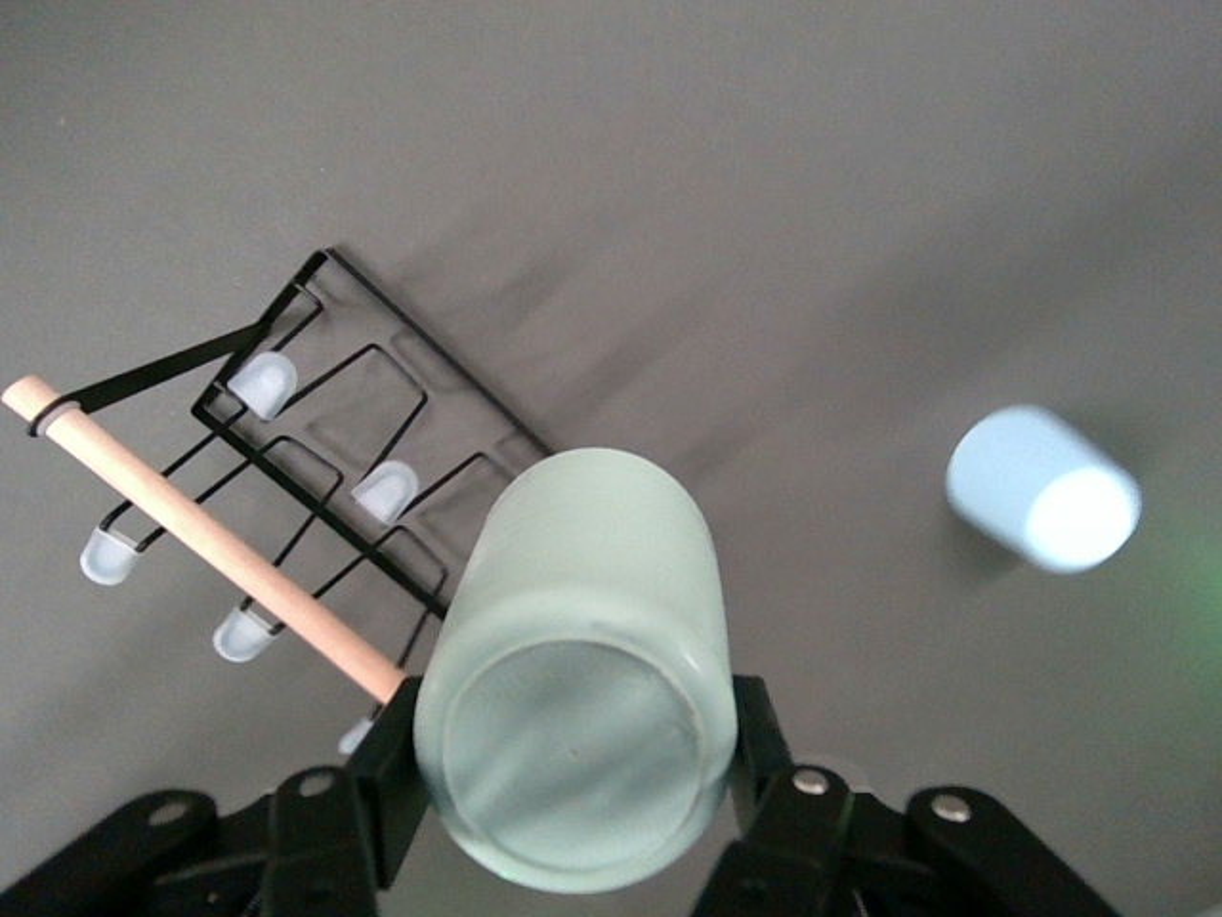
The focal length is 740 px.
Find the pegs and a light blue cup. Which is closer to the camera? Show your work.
Pegs: pixel (386, 490), depth ≈ 29.4 cm
Light blue cup: pixel (1045, 490), depth ≈ 37.7 cm
Compare the depths: 29.4 < 37.7
Answer: pegs
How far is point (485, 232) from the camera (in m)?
0.41
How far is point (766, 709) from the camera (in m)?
0.14
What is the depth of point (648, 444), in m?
0.45
